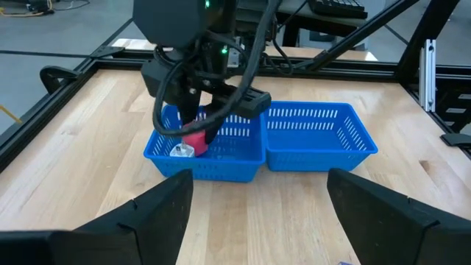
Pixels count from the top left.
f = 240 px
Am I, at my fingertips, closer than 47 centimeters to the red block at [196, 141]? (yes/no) Yes.
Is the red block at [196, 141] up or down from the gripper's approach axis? Down.
